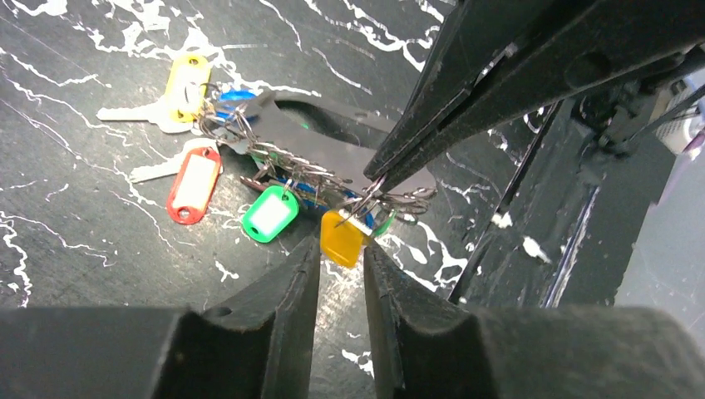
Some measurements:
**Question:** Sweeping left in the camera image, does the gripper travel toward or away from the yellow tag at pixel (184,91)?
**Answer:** toward

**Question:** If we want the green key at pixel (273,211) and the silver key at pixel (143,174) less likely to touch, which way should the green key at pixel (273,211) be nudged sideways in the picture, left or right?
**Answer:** right

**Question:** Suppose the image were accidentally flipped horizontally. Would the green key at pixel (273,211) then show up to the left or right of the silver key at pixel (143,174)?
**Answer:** left

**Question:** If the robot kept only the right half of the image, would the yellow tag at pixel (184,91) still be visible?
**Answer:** no

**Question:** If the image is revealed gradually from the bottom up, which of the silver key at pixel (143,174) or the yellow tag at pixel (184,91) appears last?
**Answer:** the yellow tag

